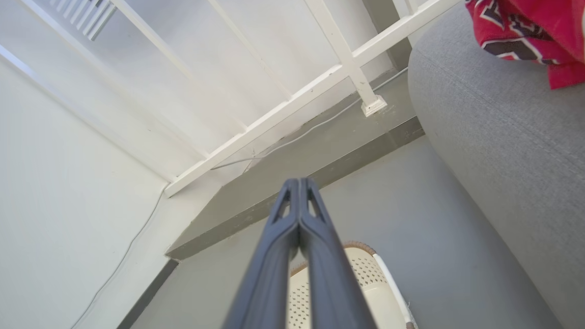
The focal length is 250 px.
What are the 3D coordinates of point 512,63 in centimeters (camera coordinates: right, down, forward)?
(22.9, -10.5, 25.1)

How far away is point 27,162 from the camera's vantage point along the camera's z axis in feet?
2.484

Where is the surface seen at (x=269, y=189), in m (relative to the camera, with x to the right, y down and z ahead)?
(-0.084, 0.089, 0.889)

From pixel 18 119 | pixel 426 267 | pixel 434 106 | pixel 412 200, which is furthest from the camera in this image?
pixel 18 119

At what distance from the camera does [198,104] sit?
3.450 ft

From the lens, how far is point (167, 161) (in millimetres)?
1009

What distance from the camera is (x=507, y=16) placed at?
0.669ft

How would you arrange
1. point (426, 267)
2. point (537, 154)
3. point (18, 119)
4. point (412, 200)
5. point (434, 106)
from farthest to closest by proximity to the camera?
point (18, 119) > point (412, 200) > point (426, 267) > point (434, 106) > point (537, 154)

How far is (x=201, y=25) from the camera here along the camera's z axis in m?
0.877

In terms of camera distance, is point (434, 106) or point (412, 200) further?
point (412, 200)

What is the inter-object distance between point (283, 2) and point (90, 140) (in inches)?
32.56

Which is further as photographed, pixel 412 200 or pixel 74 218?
pixel 74 218

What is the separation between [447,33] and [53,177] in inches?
45.26

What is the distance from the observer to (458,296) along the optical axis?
42.3 centimetres

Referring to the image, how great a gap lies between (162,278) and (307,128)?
899mm

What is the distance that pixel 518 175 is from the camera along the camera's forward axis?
0.748ft

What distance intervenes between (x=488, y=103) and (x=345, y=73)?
52.1 centimetres

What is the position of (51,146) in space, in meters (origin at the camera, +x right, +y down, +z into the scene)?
(-0.801, -0.059, 0.788)

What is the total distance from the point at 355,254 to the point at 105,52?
3.436 feet

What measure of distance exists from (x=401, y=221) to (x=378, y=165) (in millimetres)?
206

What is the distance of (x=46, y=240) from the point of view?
810 millimetres

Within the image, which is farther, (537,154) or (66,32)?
(66,32)

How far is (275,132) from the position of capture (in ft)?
3.691
